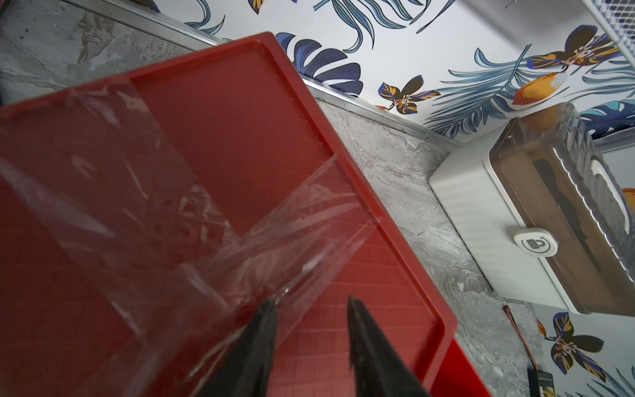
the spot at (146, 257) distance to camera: 8.5 cm.
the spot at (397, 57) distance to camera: 39.4 cm.
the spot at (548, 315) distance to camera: 60.9 cm.
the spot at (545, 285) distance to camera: 41.4 cm.
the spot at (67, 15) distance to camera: 27.4 cm.
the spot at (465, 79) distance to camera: 42.9 cm.
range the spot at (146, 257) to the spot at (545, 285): 61.4 cm.
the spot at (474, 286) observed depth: 49.6 cm.
